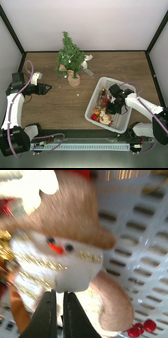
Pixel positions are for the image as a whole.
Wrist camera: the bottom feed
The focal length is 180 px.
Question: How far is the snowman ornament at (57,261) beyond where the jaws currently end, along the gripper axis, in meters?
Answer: Looking down the gripper's axis, the fingertips are behind the snowman ornament at (57,261) by 0.013 meters.

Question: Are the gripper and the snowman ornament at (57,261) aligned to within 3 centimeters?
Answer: yep

